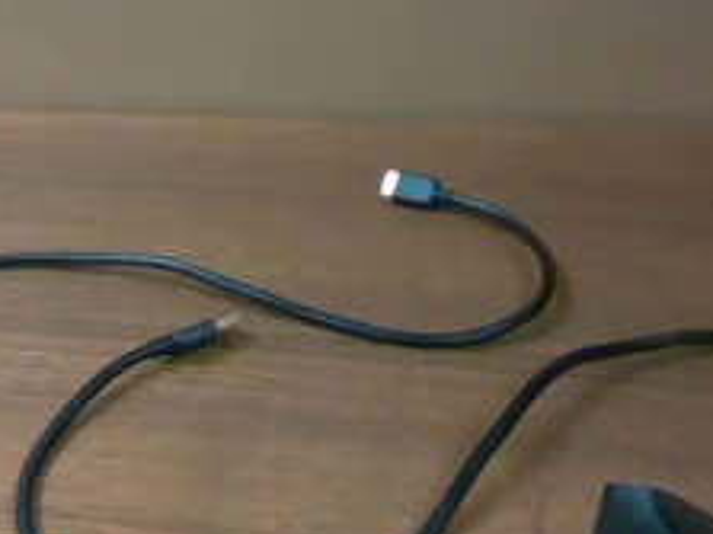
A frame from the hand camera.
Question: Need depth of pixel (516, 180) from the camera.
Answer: Around 0.571 metres.

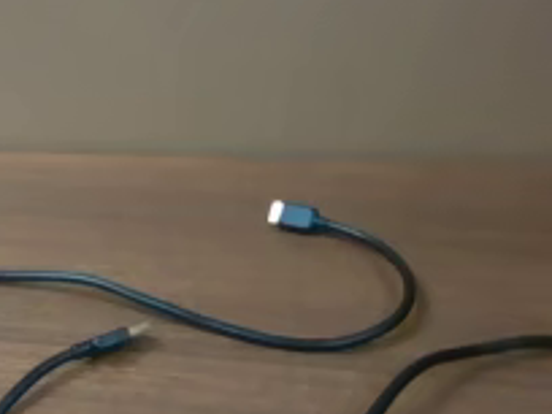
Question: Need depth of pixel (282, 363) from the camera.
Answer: Around 0.426 metres.

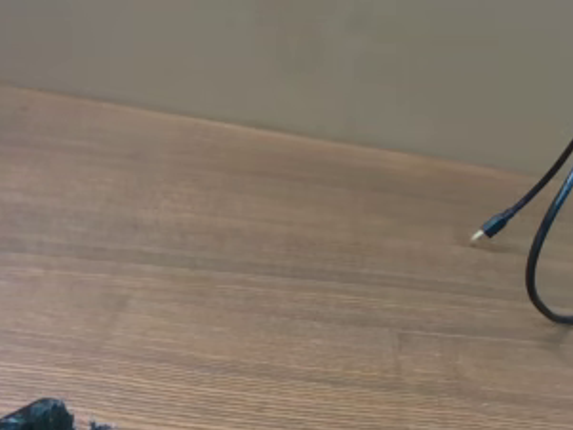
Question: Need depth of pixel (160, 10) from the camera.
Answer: Around 0.581 metres.

